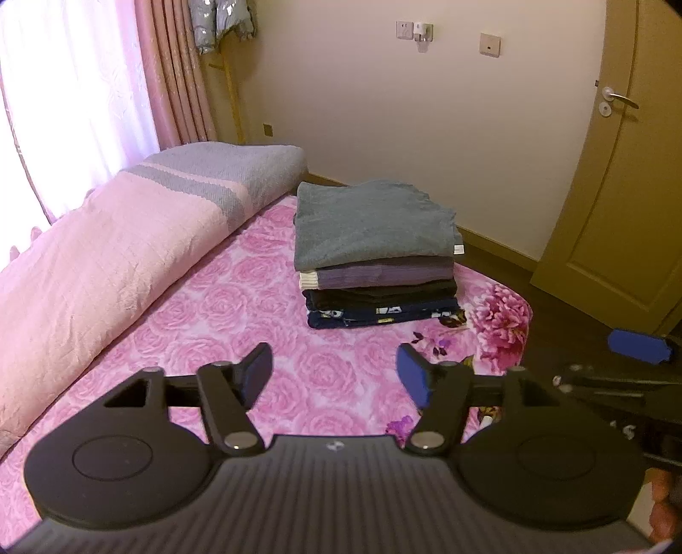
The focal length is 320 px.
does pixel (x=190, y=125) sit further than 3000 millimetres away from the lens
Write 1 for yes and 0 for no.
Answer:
0
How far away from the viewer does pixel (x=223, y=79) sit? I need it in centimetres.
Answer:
About 164.4 centimetres
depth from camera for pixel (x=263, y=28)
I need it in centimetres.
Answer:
About 143.7 centimetres
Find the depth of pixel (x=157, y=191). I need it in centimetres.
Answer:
About 88.8 centimetres
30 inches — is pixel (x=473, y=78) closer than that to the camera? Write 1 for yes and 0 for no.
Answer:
0
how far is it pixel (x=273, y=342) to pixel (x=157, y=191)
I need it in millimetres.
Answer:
About 650 millimetres
